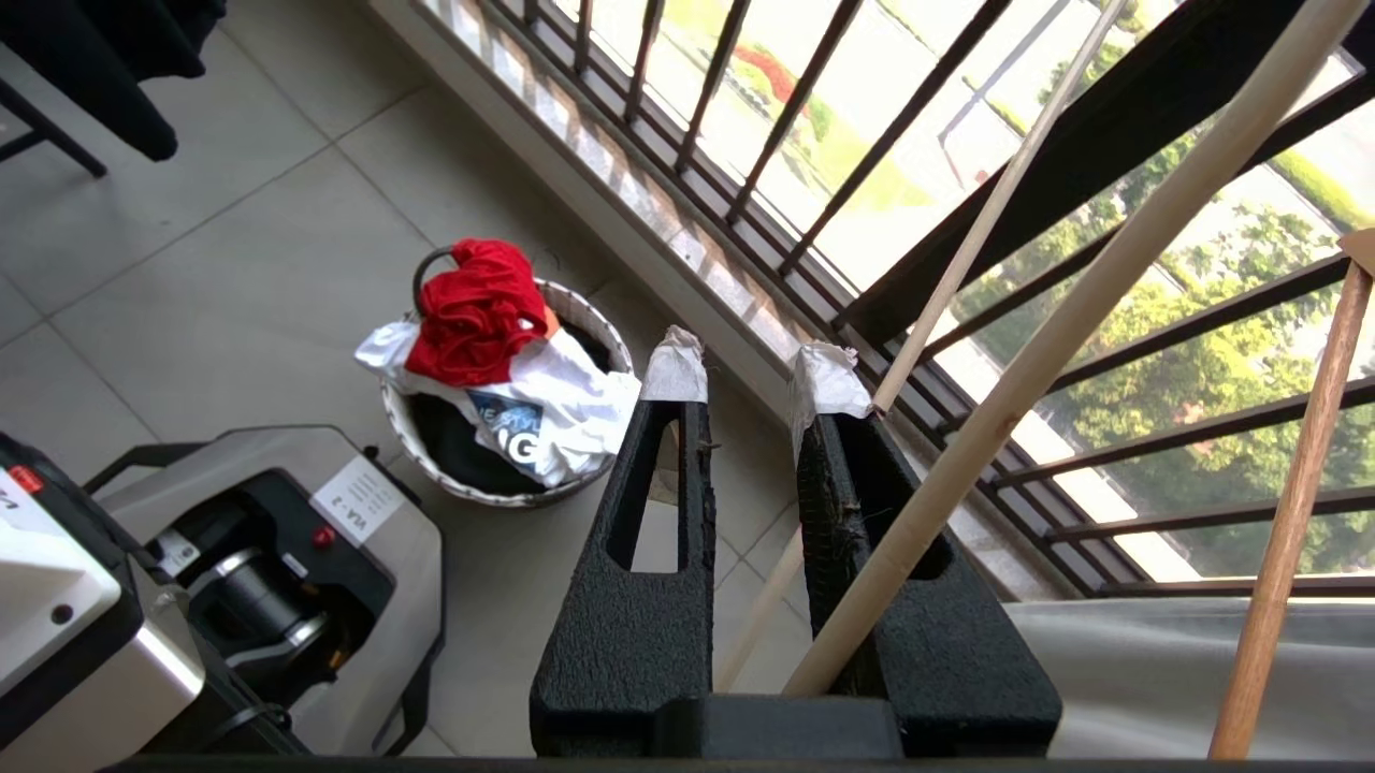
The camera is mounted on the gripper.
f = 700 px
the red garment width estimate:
17.7 centimetres
